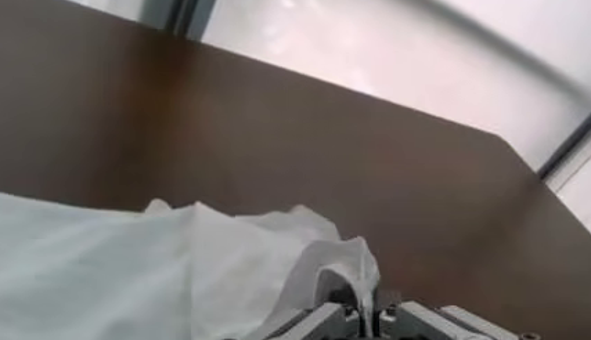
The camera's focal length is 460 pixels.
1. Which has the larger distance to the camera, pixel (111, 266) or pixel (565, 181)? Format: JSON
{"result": "pixel (565, 181)"}
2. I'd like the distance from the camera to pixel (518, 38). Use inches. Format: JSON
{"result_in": 38.5}
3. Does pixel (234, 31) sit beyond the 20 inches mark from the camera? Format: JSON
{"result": true}
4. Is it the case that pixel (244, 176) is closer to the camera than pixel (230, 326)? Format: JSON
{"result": false}
